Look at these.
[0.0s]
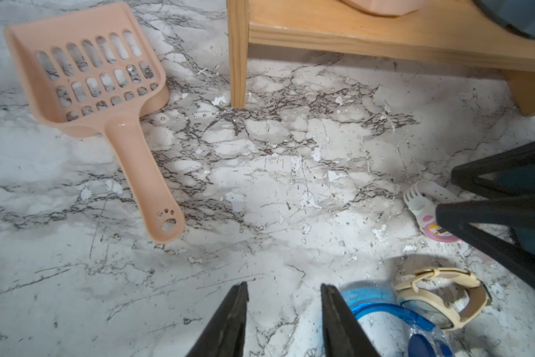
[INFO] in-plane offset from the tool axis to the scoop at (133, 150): Left 10.9cm, up 3.1cm.
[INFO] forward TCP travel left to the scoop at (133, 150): 8.4cm.
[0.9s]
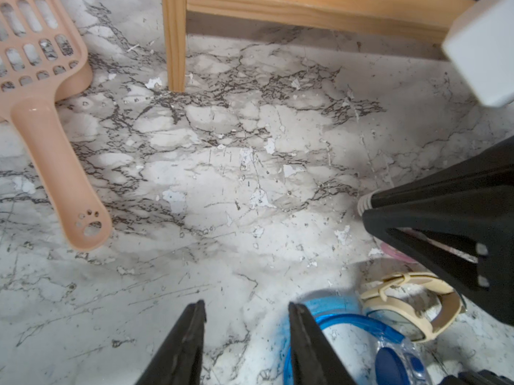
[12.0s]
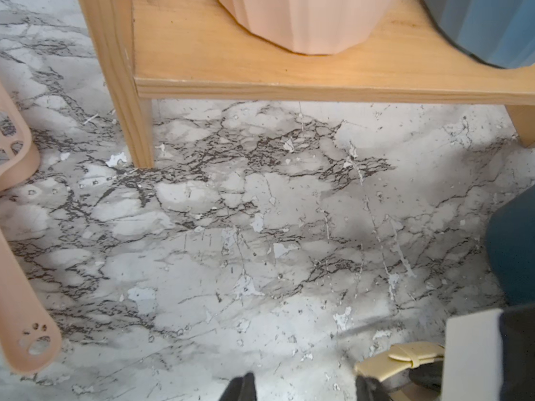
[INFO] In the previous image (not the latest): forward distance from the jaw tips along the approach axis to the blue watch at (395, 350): 2.1cm.
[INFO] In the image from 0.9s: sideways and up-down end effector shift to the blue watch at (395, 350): Right 8.8cm, down 6.1cm.
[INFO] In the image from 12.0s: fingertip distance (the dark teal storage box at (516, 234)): 20.8cm.
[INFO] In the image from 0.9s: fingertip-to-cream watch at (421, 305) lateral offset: Right 12.8cm.
